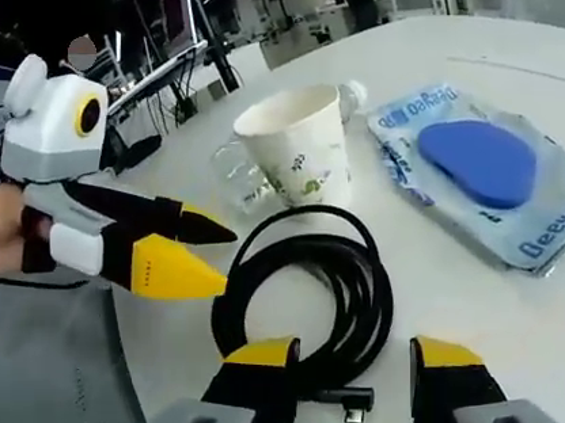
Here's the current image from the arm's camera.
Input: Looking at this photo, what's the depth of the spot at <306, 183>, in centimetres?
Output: 17.4 cm.
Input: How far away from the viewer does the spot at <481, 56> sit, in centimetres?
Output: 33.8 cm.
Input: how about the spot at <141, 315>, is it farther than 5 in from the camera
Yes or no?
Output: Yes.
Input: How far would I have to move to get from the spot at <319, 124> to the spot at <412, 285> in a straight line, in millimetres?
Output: 101 mm.
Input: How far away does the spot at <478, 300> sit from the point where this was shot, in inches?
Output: 4.4 in.
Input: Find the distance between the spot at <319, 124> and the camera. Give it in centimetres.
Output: 15.0 cm.
